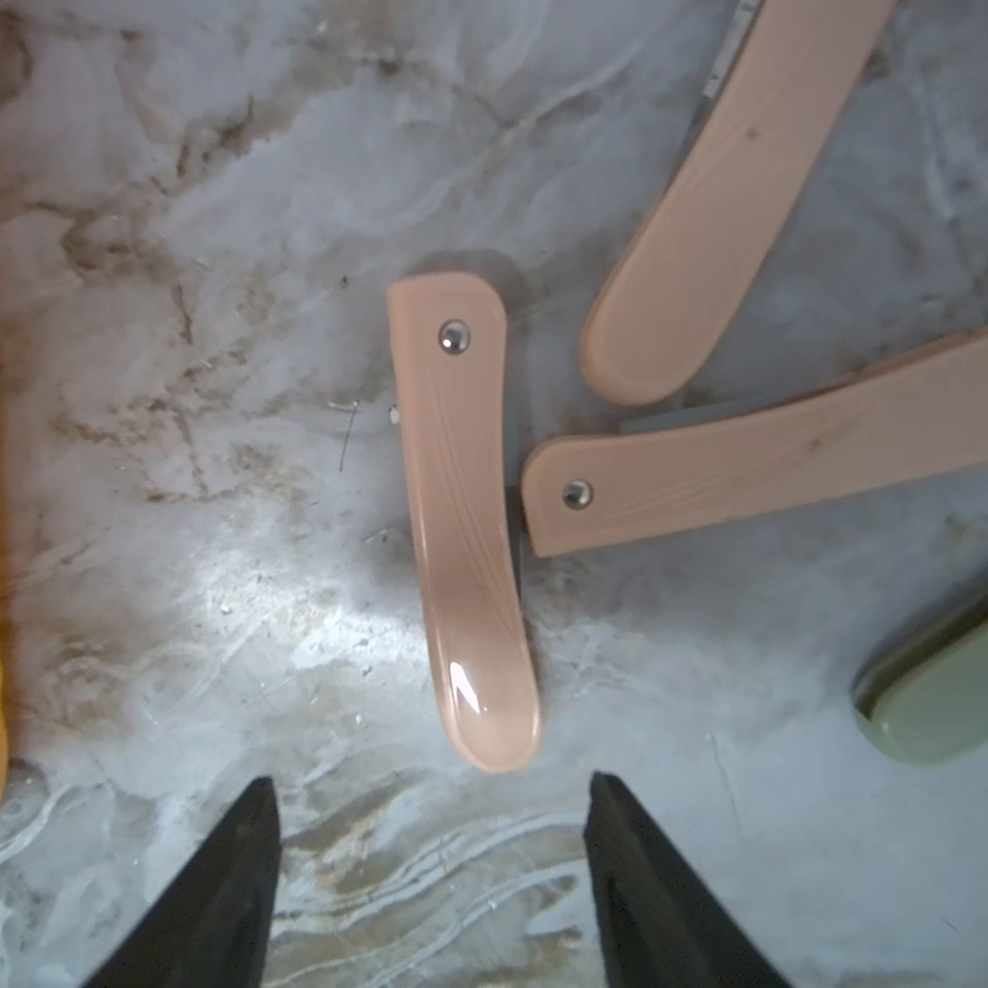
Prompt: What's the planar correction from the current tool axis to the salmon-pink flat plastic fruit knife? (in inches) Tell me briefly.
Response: Roughly 0.2 inches right and 1.2 inches up.

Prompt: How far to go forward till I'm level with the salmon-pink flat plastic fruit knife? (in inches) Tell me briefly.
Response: 1.3 inches forward.

